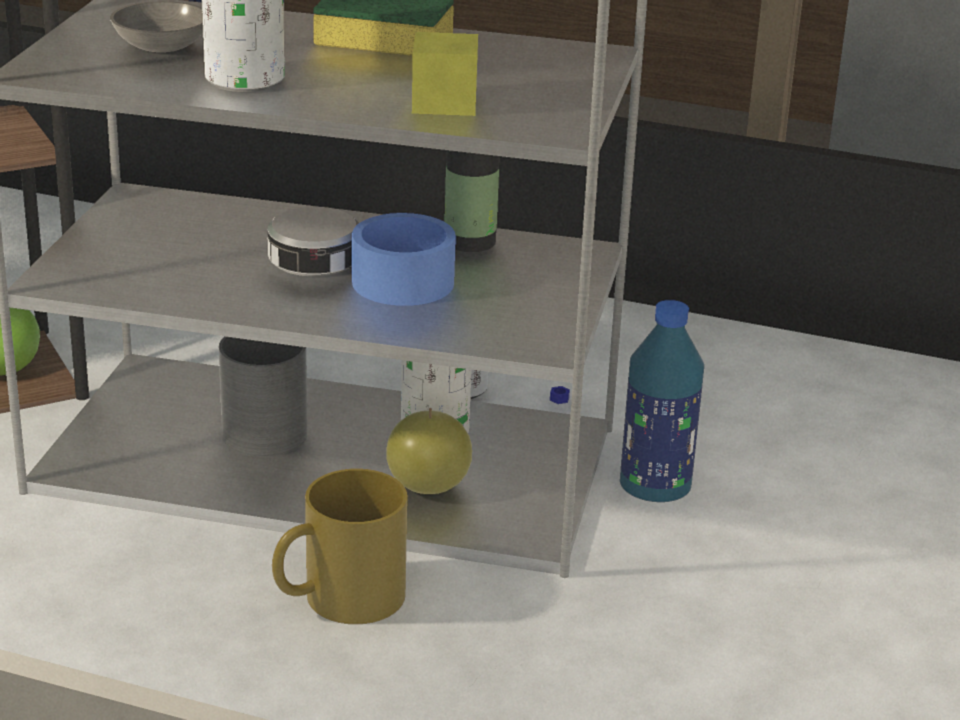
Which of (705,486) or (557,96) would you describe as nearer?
(557,96)

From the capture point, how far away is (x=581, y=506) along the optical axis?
1673 mm

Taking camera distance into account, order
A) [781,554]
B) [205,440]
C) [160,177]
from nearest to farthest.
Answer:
[781,554], [205,440], [160,177]

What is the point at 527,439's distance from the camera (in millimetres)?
1775

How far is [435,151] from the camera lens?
214.6cm

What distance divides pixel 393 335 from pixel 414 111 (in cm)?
19.8

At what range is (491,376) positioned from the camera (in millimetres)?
1911

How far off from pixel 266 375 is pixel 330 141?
572 millimetres

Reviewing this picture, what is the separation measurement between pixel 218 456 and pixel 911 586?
0.655 m

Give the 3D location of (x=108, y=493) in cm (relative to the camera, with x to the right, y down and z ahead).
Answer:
(-34.3, 12.3, 166.5)

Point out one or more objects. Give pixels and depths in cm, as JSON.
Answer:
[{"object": "bowl", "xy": [159, 25], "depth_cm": 160.9}, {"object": "can", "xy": [311, 241], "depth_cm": 161.9}]

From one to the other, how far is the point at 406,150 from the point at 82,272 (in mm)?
621

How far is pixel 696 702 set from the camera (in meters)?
1.450

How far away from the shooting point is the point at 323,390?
6.058ft

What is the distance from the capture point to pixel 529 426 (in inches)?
70.76

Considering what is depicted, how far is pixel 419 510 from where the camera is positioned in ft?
5.439

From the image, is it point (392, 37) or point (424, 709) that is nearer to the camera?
point (424, 709)

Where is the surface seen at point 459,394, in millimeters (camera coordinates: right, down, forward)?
(-20, 33, 1729)
